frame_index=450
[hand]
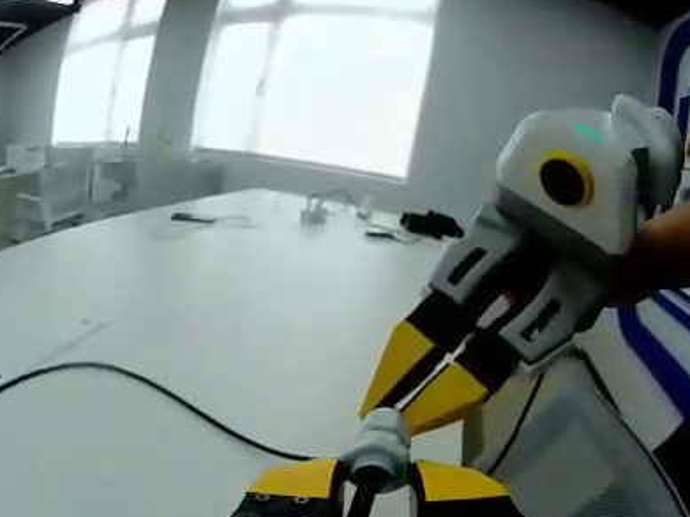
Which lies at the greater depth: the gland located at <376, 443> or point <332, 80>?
point <332, 80>
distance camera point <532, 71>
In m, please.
1.92 m
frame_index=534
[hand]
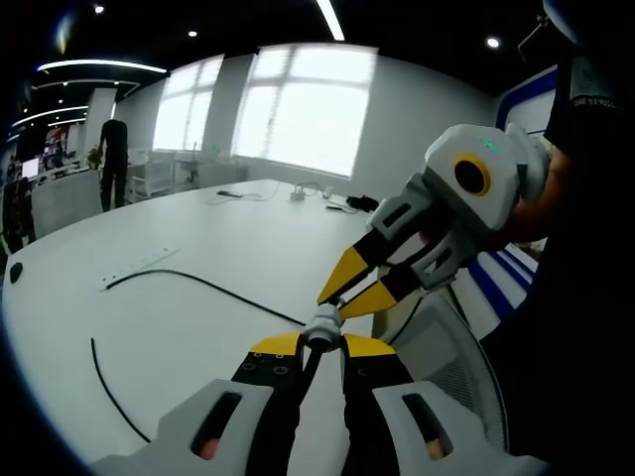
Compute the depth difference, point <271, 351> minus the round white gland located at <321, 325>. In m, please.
-0.03 m
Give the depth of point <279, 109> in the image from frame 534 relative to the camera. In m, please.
2.34 m
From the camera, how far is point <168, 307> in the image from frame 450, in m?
0.63 m
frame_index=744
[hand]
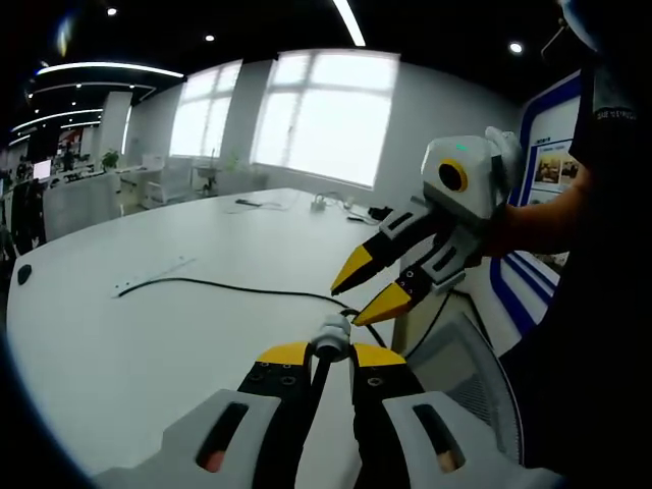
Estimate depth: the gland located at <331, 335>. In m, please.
0.11 m
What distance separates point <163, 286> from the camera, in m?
0.40 m
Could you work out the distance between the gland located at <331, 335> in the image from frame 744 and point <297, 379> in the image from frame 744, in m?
0.04 m
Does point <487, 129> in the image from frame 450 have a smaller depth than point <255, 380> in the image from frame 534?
no
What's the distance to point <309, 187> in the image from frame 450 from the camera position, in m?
2.59 m
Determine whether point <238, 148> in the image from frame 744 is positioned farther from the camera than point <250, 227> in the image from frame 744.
yes
